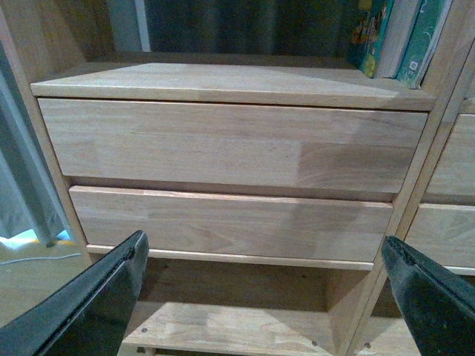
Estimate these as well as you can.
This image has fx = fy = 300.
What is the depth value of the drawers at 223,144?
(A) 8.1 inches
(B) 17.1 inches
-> (B)
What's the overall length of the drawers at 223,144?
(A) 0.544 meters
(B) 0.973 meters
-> (A)
